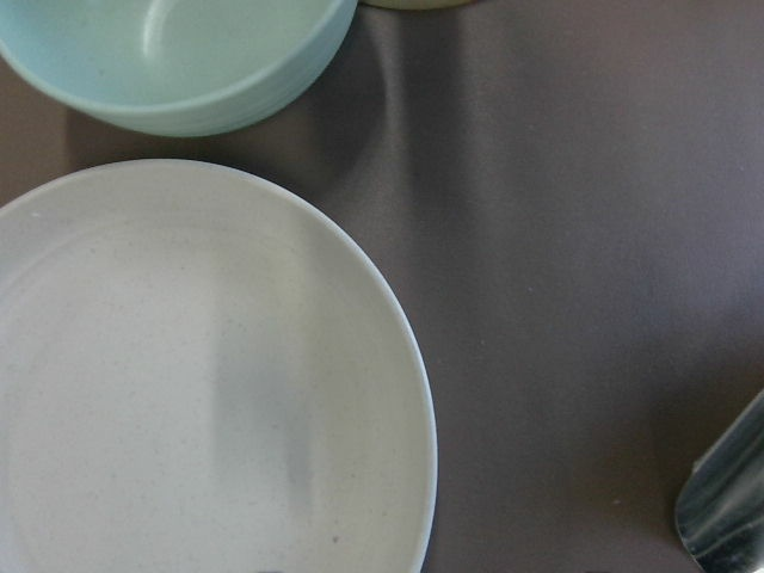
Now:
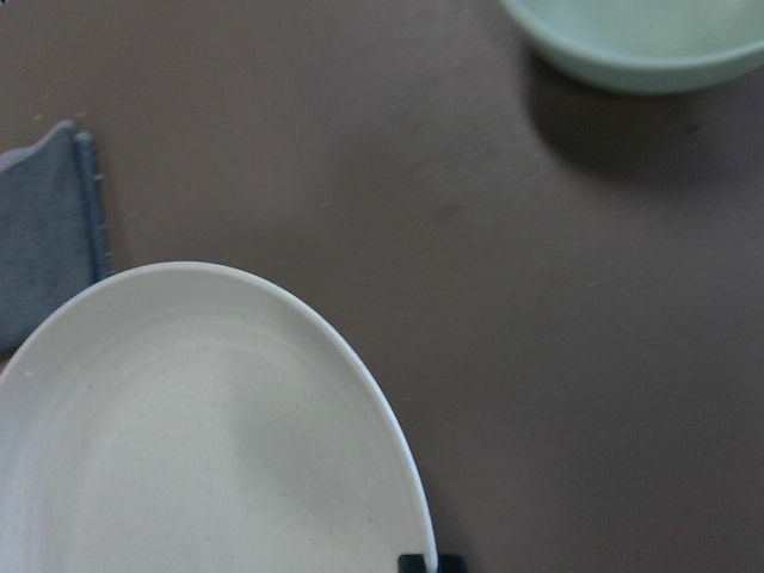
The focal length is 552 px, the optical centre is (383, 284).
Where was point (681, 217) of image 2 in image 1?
[139, 258]
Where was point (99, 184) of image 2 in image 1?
out of view
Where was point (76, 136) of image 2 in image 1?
out of view
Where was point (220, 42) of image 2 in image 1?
out of view
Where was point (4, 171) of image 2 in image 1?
out of view
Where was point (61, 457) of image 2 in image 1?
out of view
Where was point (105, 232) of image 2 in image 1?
out of view
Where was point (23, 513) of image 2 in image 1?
out of view
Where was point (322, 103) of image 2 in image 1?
out of view
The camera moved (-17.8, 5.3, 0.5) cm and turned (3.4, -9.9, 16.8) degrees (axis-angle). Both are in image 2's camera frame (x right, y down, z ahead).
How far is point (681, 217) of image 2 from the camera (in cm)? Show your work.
Match in image 1: (139, 258)
Lens distortion: small
With the camera's turn undone = (139, 258) rotated by (-3.4, 9.9, -16.8) degrees = (252, 345)
Disparity in x = 252 − 681 = -429 px
Pixels from centre = 252 − 383 = -131 px
Depth = (focal length × move right − pixels from centre × move ahead) / disparity = (552 × (-17.8) − (-131) × 0.5) / (-429) = (-9825.6 − (-65.5)) / (-429) = -9760.1 / (-429) = 22.8 cm
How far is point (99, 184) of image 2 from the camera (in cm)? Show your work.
Match in image 1: out of view, so can't triangulate
Depth by eye ≈ 33.3 cm
